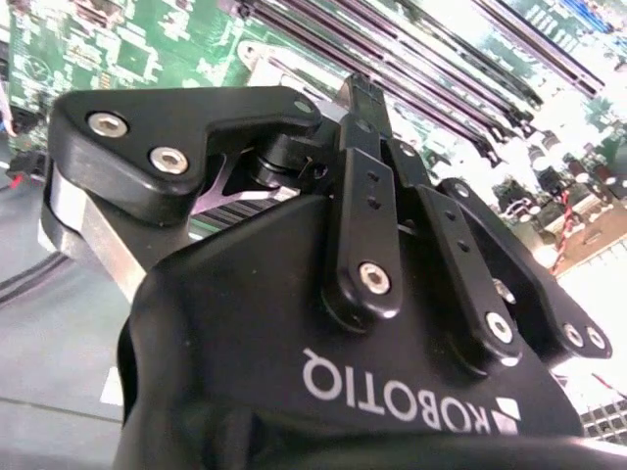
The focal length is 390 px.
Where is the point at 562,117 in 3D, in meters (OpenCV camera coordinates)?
(0.126, -0.059, 0.195)

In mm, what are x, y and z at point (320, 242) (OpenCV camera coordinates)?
(2, 2, 75)

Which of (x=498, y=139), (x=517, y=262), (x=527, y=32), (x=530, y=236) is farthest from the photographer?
(x=530, y=236)

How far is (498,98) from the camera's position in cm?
18.5

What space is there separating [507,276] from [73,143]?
0.100m

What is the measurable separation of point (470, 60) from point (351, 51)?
0.054 meters

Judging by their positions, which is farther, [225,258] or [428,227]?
[428,227]

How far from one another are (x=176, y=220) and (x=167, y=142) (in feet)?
0.049

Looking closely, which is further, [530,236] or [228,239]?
[530,236]

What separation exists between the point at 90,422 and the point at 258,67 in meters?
0.169

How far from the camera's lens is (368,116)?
0.125 m

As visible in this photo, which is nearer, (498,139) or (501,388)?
(501,388)

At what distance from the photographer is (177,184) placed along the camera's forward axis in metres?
0.069

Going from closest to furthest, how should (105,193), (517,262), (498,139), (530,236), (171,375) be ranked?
(171,375), (105,193), (517,262), (498,139), (530,236)

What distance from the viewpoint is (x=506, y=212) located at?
22.5 cm

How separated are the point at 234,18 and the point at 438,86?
3.81 inches

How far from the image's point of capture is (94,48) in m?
0.175

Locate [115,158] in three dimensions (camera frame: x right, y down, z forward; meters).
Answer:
(-0.034, -0.013, 0.066)

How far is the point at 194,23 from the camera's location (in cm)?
16.7

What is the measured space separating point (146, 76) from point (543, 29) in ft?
0.589

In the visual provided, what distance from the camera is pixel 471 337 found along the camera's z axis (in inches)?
2.58

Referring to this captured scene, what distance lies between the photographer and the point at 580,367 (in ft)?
0.274

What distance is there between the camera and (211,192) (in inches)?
3.76
